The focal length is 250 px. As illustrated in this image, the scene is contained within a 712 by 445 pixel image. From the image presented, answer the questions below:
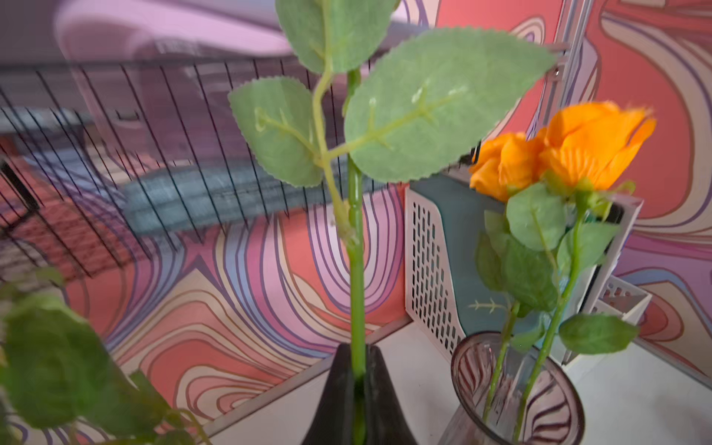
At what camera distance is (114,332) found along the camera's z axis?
31.3cm

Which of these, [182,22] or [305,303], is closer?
[182,22]

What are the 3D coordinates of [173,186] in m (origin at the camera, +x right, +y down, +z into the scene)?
(-0.093, -0.015, 0.127)

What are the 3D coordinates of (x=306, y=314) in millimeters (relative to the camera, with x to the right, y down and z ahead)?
(-90, 160, 445)

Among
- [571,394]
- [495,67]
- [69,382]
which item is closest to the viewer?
[495,67]

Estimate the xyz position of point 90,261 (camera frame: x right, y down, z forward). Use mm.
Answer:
(-298, 44, 278)

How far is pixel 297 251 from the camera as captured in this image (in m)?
0.395

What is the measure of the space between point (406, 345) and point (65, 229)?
1.673 feet

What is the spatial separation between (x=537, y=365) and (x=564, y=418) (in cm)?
3.6

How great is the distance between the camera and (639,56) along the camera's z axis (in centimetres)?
40.8

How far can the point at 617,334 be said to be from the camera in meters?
0.182

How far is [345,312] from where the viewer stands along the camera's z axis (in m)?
0.484

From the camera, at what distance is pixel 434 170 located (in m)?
0.075

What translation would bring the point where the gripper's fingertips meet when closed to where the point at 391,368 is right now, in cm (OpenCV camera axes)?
(6.2, 20.2, 35.4)

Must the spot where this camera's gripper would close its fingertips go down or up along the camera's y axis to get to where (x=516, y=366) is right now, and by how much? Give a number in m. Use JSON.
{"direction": "down", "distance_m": 0.082}

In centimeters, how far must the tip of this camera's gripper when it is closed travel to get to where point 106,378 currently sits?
11.0

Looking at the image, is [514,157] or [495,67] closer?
[495,67]

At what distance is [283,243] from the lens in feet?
1.243

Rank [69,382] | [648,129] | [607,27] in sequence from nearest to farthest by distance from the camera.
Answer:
[69,382]
[648,129]
[607,27]

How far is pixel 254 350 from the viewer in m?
0.419

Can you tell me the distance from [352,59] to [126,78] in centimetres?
10.0

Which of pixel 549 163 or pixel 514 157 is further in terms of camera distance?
pixel 514 157

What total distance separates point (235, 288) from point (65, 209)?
19.6 centimetres

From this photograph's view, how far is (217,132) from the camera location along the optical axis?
4.97 inches

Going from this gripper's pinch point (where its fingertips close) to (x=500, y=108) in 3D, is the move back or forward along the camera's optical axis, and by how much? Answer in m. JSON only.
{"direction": "back", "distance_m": 0.029}

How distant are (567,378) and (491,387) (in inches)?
2.42

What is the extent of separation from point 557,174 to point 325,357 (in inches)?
18.74
